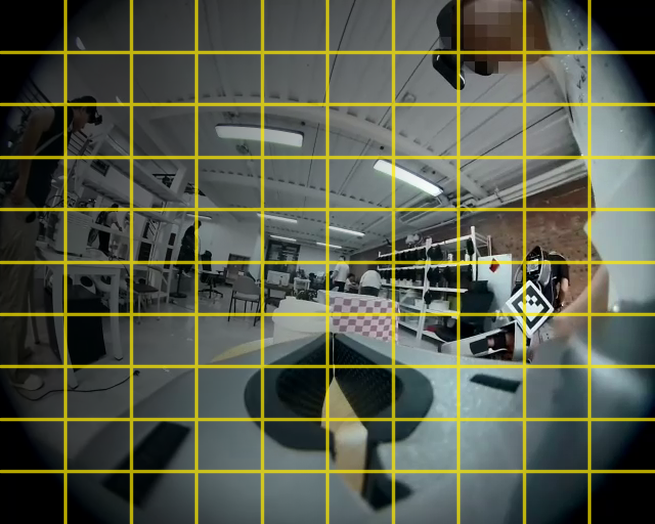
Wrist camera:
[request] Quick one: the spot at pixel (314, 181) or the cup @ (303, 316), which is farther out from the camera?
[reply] The spot at pixel (314, 181).
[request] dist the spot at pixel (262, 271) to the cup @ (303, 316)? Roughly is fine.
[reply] 5.0 m.
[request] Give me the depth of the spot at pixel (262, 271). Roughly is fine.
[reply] 4.7 m.
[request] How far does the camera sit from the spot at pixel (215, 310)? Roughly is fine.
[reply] 2.5 m.
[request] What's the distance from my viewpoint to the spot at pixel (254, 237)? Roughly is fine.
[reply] 4.5 m.
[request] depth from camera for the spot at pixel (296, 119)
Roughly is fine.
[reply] 1.6 m.
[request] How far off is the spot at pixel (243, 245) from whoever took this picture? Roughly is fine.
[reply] 4.4 m.
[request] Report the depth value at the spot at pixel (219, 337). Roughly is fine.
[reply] 1.6 m.
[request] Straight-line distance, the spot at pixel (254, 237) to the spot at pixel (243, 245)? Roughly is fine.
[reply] 0.4 m.
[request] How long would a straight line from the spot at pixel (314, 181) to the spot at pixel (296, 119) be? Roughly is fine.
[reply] 1.5 m.
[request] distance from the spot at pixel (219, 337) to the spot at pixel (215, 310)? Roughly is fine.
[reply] 1.1 m.
